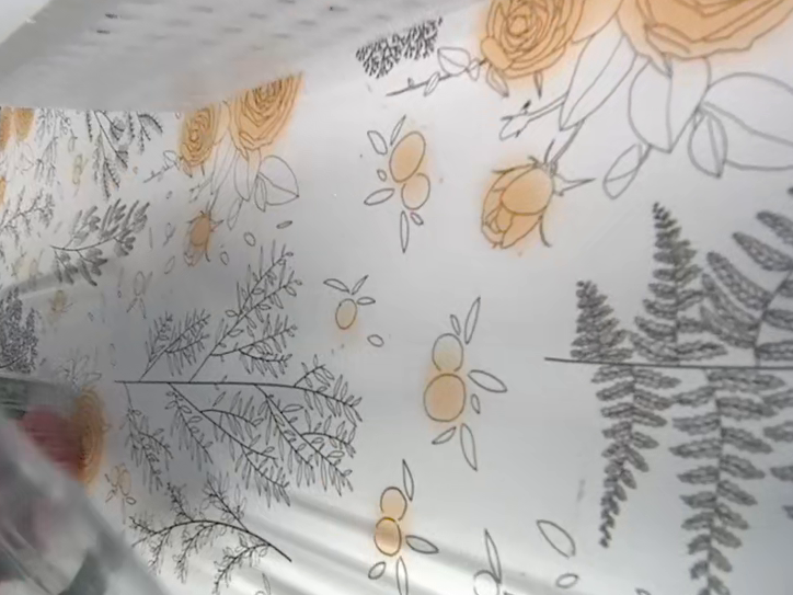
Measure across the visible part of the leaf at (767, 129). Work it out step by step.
Real size ≈ 1.5 cm
Endpoints: (767, 77), (767, 169)
Size in pixels = 169 - 77 = 92 px
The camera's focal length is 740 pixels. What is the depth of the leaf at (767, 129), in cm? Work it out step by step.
Depth = focal length × real size / size in pixels = 740 × 1.5 / 92 = 12.1 cm
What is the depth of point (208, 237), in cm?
26.7
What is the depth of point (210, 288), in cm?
26.4
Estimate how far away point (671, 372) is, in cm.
13.6
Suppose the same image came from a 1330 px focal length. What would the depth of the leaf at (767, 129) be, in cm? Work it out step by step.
Depth = focal length × real size / size in pixels = 1330 × 1.5 / 92 = 21.7 cm
